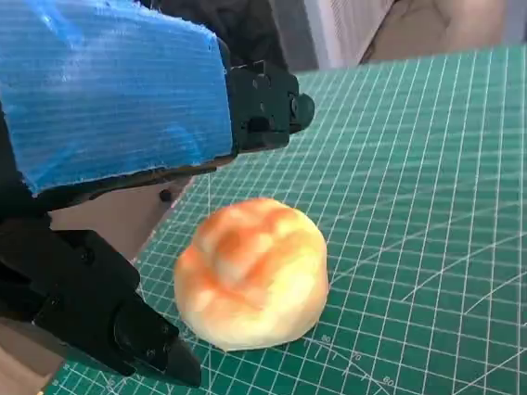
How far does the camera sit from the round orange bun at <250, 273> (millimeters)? 159 mm
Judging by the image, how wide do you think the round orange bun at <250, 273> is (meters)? 0.074 m
